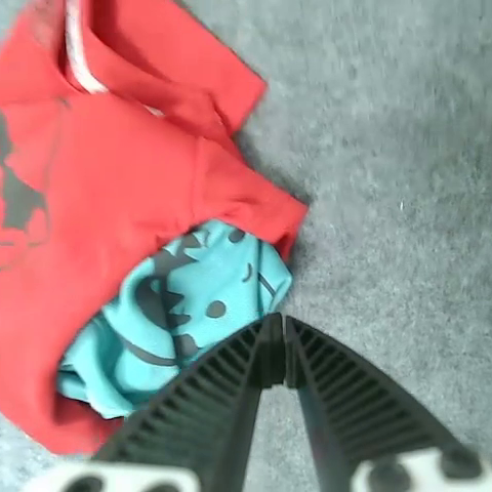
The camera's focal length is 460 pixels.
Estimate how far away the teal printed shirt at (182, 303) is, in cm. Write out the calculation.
Actual size ≈ 12.5 cm
Edges: (60, 392), (267, 243)
Apparent size = sqrt((267 - 60)^2 + (392 - 243)^2) = 255 px
Depth = focal length * actual size / apparent size = 460 * 12.5 / 255 = 22.5 cm
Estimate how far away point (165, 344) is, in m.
0.216
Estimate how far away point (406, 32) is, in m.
0.258
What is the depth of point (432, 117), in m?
0.259
